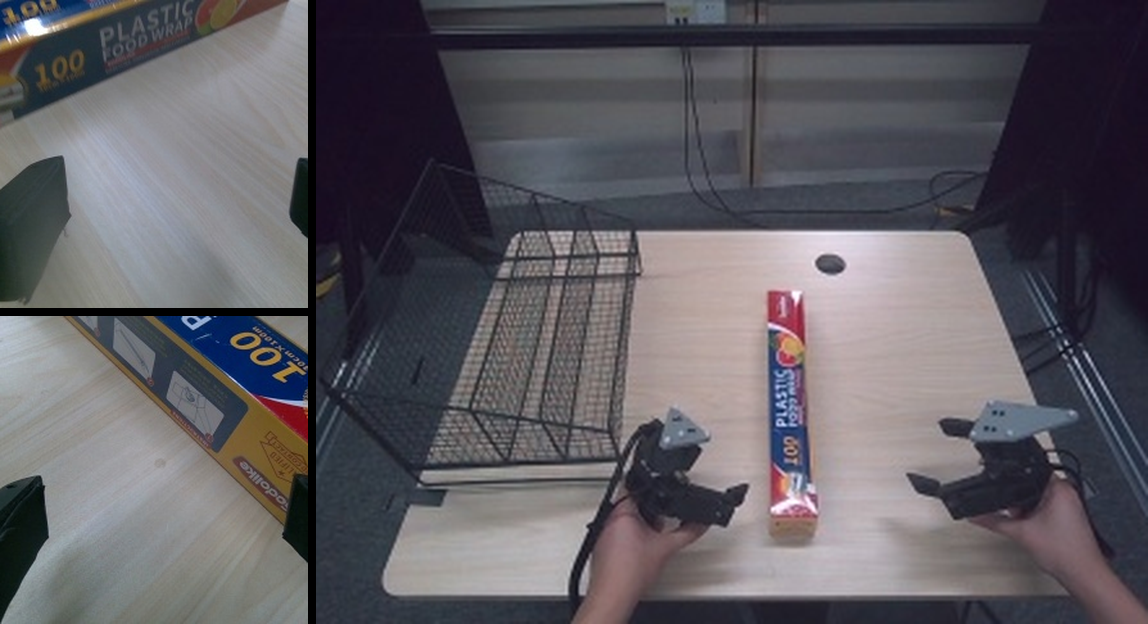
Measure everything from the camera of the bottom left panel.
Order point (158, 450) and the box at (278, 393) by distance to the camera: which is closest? Pretty sure it's the box at (278, 393).
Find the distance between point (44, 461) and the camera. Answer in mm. That's 147 mm.
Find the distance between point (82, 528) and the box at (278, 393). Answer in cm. My estimate is 10.9 cm.
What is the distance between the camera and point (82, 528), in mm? About 135 mm.
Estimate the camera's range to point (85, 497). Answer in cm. That's 14.2 cm.
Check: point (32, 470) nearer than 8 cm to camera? No
